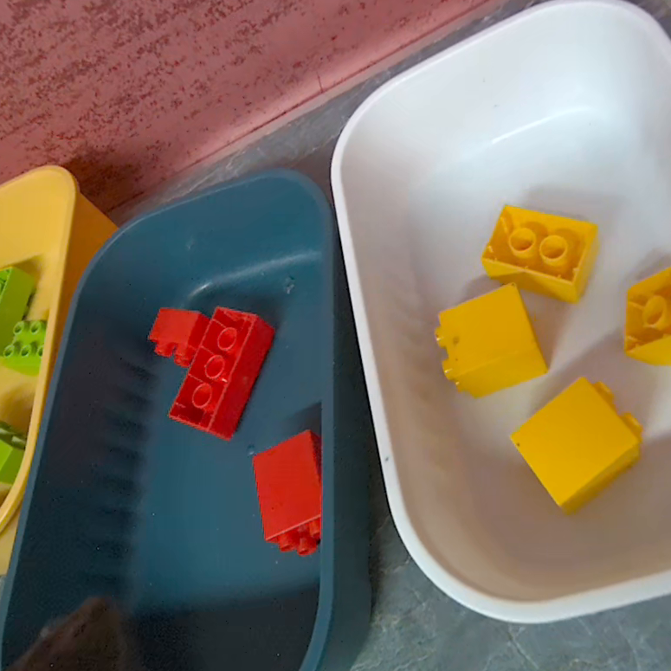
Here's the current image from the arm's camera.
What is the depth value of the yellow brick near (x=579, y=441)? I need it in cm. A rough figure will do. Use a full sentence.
From the viewpoint of this photo, the yellow brick near (x=579, y=441) is 23 centimetres away.
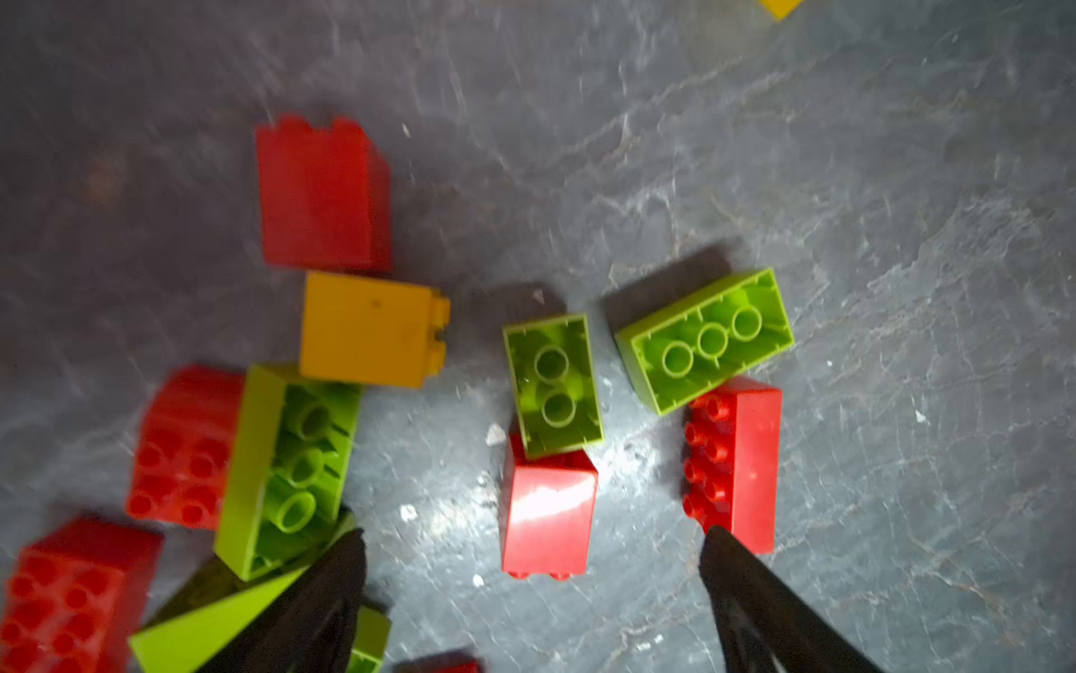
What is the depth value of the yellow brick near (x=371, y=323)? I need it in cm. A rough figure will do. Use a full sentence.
From the viewpoint of this photo, the yellow brick near (x=371, y=323) is 12 centimetres away.
